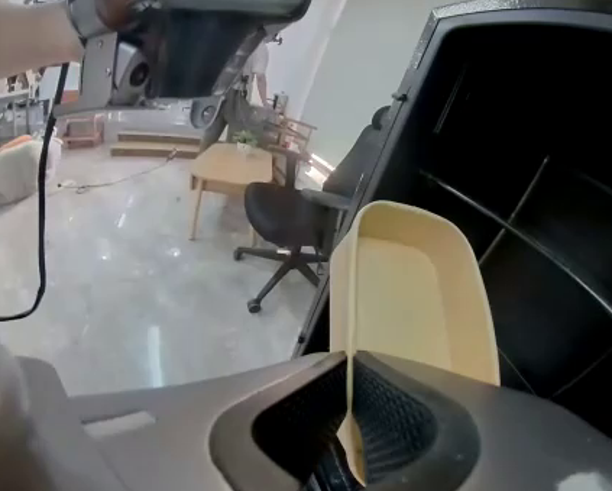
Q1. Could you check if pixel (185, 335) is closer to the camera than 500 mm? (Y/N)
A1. N

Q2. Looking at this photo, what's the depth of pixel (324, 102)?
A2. ~1976 mm

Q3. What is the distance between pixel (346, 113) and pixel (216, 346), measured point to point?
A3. ~1894 mm

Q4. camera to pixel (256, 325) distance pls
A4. ~986 mm

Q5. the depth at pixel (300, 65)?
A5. ~2072 mm

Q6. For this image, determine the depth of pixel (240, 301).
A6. ~1068 mm

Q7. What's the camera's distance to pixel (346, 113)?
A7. ~1703 mm

